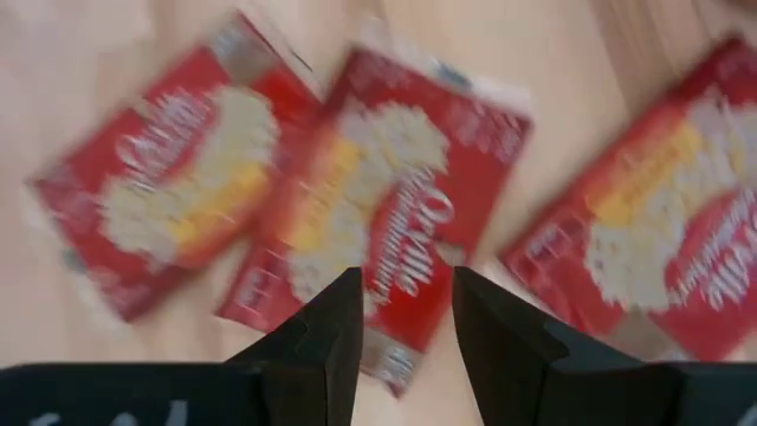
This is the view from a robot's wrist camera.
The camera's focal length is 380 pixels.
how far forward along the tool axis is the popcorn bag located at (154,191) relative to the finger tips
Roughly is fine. 0.11 metres
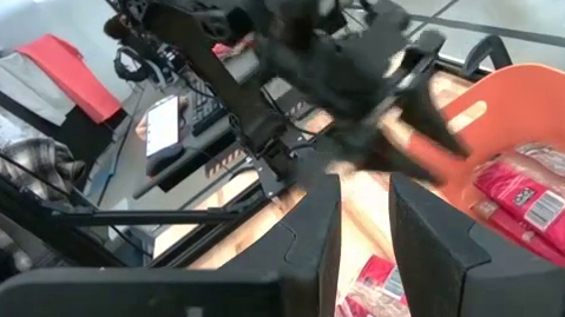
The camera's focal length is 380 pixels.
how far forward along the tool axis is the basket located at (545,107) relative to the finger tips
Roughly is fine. 0.34 metres
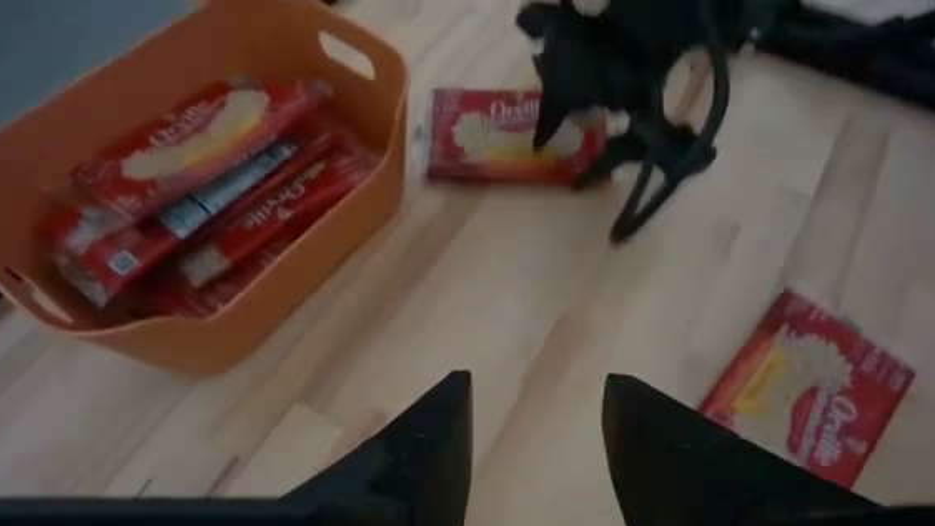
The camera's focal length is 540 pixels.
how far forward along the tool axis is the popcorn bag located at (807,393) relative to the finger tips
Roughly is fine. 0.24 metres
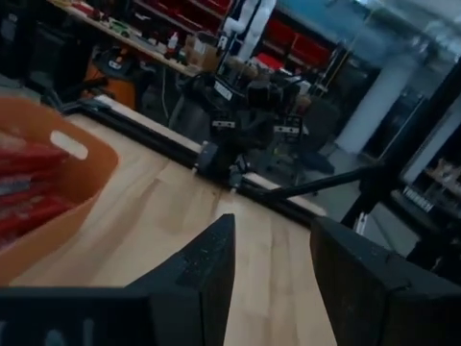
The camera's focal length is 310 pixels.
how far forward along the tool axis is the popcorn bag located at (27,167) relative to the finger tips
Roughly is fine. 0.24 metres
